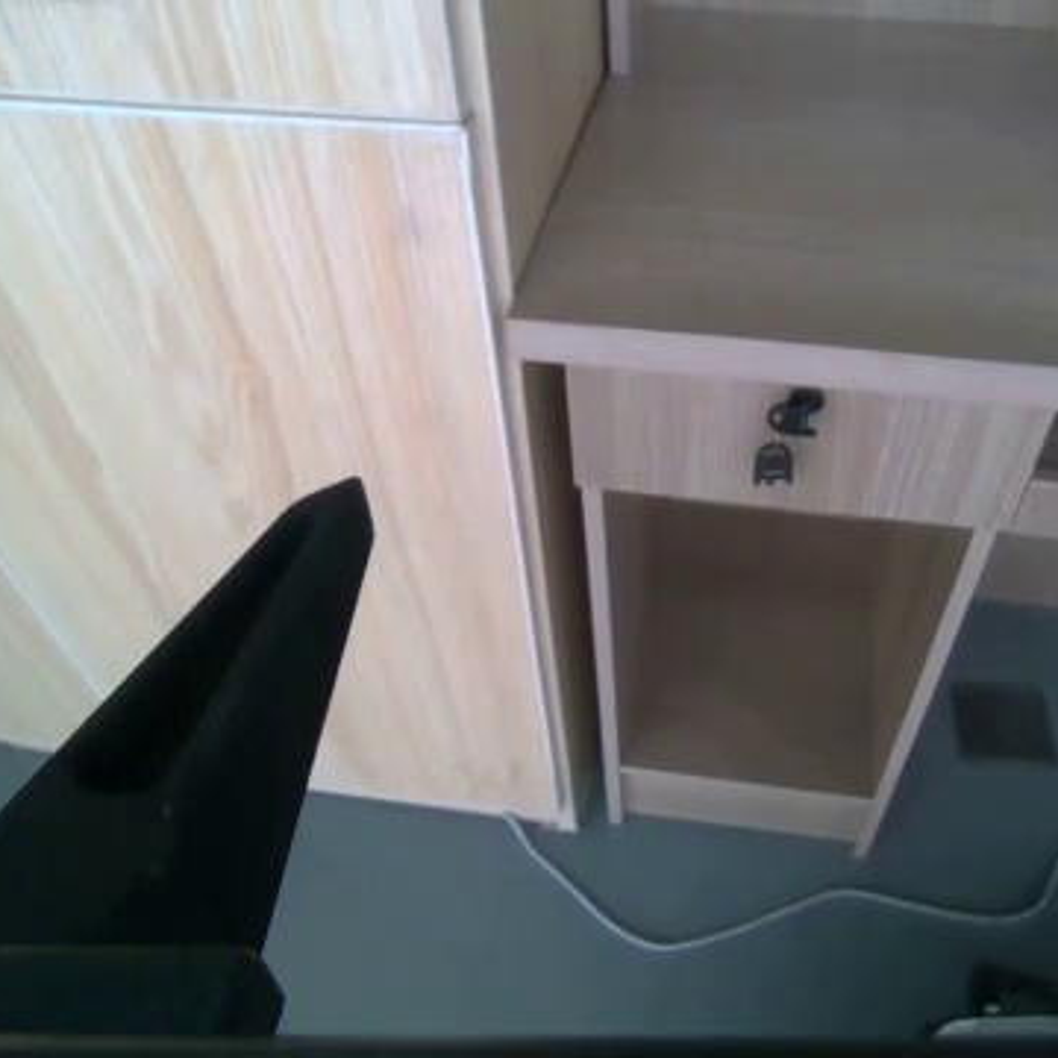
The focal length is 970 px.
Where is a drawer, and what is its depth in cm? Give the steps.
Position in the image: (909, 459)
Endpoints: (572, 427), (1028, 470)
Apparent size = sqrt((1028 - 572)^2 + (470 - 427)^2) = 458 px
Actual size ≈ 28.9 cm
Distance = focal length * actual size / apparent size = 970 * 28.9 / 458 = 61.2 cm
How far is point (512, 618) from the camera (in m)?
0.78
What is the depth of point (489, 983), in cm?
102.7
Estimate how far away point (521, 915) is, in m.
1.07
